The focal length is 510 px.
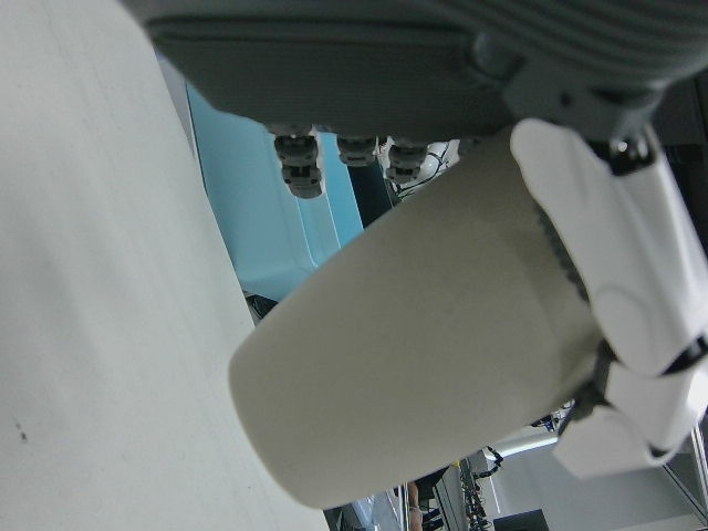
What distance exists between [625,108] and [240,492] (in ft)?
1.426

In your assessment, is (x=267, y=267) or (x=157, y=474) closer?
(x=157, y=474)

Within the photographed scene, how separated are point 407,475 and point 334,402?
0.087 feet

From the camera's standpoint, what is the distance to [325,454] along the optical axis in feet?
0.405

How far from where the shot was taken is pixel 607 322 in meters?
0.084

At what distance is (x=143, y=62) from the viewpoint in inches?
18.85

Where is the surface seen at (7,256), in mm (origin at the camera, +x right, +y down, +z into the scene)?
(-182, -4, 266)

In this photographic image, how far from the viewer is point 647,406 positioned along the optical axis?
0.088 meters

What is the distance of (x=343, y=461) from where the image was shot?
0.123 m

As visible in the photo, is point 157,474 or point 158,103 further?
point 158,103

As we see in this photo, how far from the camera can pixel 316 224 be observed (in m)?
0.537

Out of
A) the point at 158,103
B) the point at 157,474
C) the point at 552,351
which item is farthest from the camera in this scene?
the point at 158,103

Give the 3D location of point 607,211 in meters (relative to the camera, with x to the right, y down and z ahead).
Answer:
(0.037, -0.008, 0.075)

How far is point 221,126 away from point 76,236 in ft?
0.952

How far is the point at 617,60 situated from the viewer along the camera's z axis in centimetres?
6.0

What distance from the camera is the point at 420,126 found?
0.095m

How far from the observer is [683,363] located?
8.3 cm

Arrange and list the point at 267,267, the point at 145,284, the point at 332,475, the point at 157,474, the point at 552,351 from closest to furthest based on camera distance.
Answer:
1. the point at 552,351
2. the point at 332,475
3. the point at 157,474
4. the point at 145,284
5. the point at 267,267

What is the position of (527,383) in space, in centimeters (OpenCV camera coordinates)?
(3.6, 2.5, 10.8)

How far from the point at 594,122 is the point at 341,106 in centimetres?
4.1
